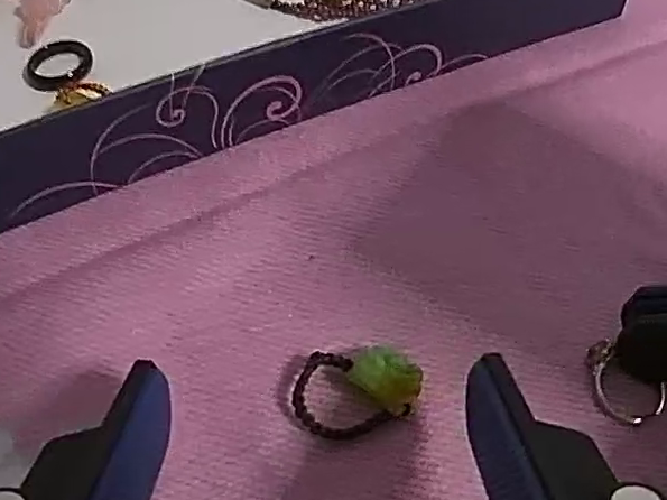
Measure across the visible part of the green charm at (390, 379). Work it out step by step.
Actual span ≈ 1.6 cm
Edge pixels: (355, 353), (418, 400)
Span in the image = √((418 - 355)² + (400 - 353)²) = 79 px
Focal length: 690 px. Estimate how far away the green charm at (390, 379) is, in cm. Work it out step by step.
Depth = focal length × actual span / span in the image = 690 × 1.6 / 79 = 14.0 cm
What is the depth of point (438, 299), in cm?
15.8
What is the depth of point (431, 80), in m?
0.213
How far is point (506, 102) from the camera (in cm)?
20.8
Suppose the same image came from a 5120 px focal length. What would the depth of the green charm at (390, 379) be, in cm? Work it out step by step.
Depth = focal length × actual span / span in the image = 5120 × 1.6 / 79 = 103.7 cm
